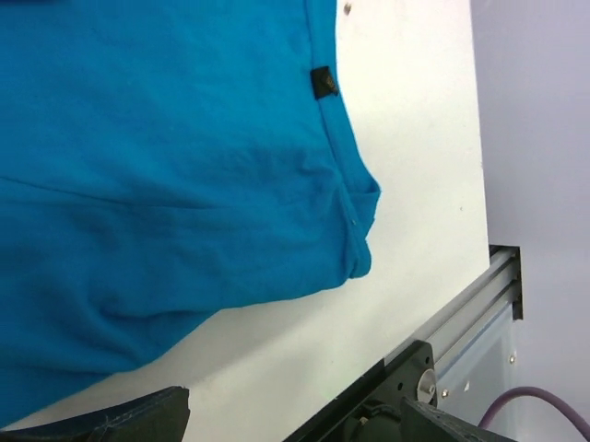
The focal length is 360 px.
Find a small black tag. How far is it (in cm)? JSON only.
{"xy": [323, 80], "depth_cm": 19.8}
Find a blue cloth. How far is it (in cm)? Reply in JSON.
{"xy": [181, 183], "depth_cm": 15.3}
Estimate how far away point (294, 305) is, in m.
0.21
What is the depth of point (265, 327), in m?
0.20
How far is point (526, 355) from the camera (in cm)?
48.1
